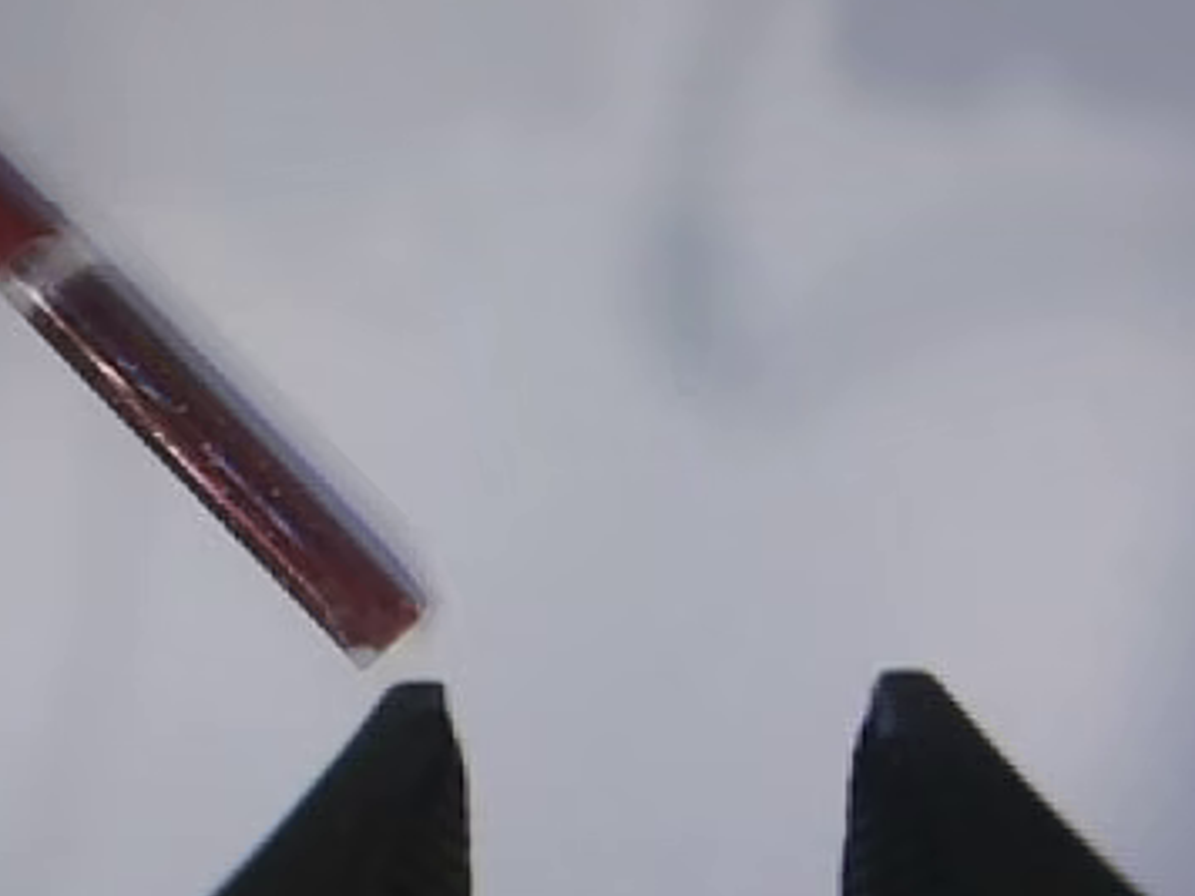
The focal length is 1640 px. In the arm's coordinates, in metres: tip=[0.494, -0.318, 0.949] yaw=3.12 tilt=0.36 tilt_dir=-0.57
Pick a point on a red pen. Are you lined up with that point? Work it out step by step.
Red pen: pixel (129, 357)
Where the gripper would land: (924, 317)
Error right in the picture ~ -0.142 m
Error up in the picture ~ -0.014 m
Picture right, in the arm's axes = (cos(yaw), sin(yaw)) = (cos(3.12), sin(3.12)) = (-1.000, 0.022)
Picture up, in the arm's axes = (-sin(yaw), cos(yaw)) = (-0.022, -1.000)
Move = error right * picture right + error up * picture up = -0.142 * (-1.000, 0.022) + (-0.014) * (-0.022, -1.000) = (0.142, 0.011) m
New position = tip + move = (0.494, -0.318) + (0.142, 0.011) = (0.636, -0.307) m
Distance to move = sqrt(0.142**2 + 0.011**2) = 0.142 m
Lined up (within 0.02 m)? 0.142 >= 0.02, so no
